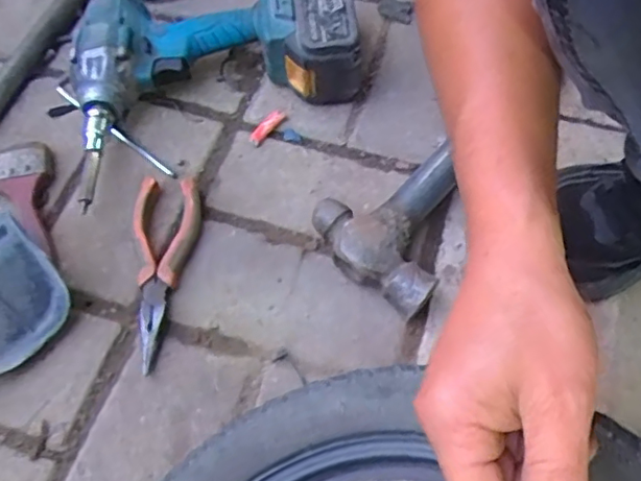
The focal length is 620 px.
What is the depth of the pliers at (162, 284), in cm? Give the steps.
Opposite edges: (149, 177), (149, 375)
Physical size parallel to the image plane ≈ 15.2 cm
Apparent size = 375 - 177 = 198 px
Distance = focal length × physical size / apparent size = 620 × 15.2 / 198 = 47.6 cm
